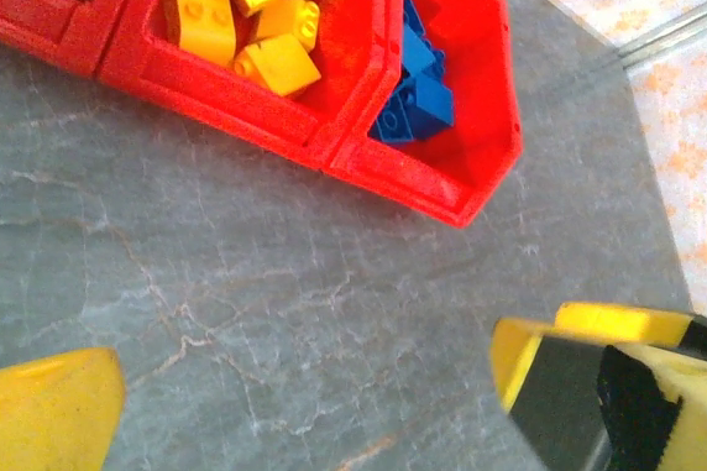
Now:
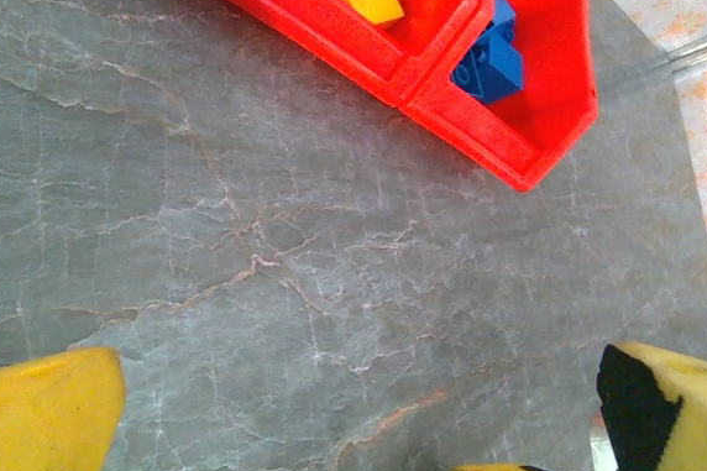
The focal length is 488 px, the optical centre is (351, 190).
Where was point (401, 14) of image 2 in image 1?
[317, 77]
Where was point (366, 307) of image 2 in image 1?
[305, 367]
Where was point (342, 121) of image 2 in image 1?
[270, 186]
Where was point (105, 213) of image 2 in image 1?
[25, 324]
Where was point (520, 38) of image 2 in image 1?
[450, 74]
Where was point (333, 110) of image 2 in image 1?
[259, 176]
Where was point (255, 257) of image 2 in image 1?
[185, 339]
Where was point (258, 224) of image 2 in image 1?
[187, 305]
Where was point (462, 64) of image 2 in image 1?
[389, 111]
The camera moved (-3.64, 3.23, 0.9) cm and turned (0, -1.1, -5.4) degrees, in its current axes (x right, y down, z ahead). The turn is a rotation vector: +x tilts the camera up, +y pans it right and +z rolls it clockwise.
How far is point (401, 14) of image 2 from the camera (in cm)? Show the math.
Match in image 1: (317, 77)
Lens distortion: small
Corrected for the turn = (317, 77) rotated by (0, 1.1, 5.4) degrees = (337, 75)
Parallax in x = 337 − 401 = -64 px
Pixels from centre = 337 − 351 = -14 px
Depth = (focal length × move right − pixels from centre × move ahead) ÷ parallax = (488 × (-3.64) − (-14) × 0.9) ÷ (-64) = (-1776.32 − (-12.6)) ÷ (-64) = -1763.72 ÷ (-64) = 27.6 cm
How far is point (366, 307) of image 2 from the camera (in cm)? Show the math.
Match in image 1: (305, 367)
Lens distortion: small
Corrected for the turn = (305, 367) rotated by (0, 1.1, 5.4) degrees = (298, 362)
Parallax in x = 298 − 366 = -68 px
Pixels from centre = 298 − 351 = -53 px
Depth = (focal length × move right − pixels from centre × move ahead) ÷ parallax = (488 × (-3.64) − (-53) × 0.9) ÷ (-68) = (-1776.32 − (-47.7)) ÷ (-68) = -1728.62 ÷ (-68) = 25.4 cm
